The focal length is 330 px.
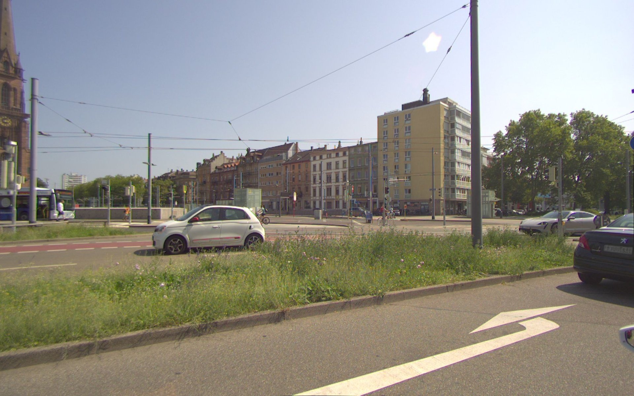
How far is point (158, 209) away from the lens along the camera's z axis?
128ft

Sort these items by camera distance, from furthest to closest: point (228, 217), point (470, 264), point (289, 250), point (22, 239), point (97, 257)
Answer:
point (22, 239) > point (228, 217) > point (97, 257) > point (289, 250) > point (470, 264)

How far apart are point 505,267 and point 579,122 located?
73.5 m

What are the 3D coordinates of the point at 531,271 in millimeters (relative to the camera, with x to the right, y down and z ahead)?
(4440, 1420, 6804)

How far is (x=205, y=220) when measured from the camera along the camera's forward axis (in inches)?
415

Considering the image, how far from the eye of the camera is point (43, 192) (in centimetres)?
2895

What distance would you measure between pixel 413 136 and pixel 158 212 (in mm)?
53633

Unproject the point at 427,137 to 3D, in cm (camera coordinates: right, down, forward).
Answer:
(2297, -1291, 6931)

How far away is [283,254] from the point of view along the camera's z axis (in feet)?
25.5

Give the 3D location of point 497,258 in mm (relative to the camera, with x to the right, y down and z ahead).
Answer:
(3713, 1160, 6768)

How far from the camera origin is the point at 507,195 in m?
60.3

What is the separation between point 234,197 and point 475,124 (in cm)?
4585

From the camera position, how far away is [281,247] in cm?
751

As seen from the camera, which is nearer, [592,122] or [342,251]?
[342,251]

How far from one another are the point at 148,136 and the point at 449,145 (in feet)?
200

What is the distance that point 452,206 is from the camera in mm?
72845

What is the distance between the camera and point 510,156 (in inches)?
2476

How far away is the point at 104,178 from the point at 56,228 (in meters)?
11.2

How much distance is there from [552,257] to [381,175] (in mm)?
70337

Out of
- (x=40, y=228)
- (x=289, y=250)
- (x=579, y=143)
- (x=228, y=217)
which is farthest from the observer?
(x=579, y=143)

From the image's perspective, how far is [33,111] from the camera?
50.2 ft

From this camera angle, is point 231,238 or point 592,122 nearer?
point 231,238

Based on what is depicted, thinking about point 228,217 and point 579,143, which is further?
point 579,143
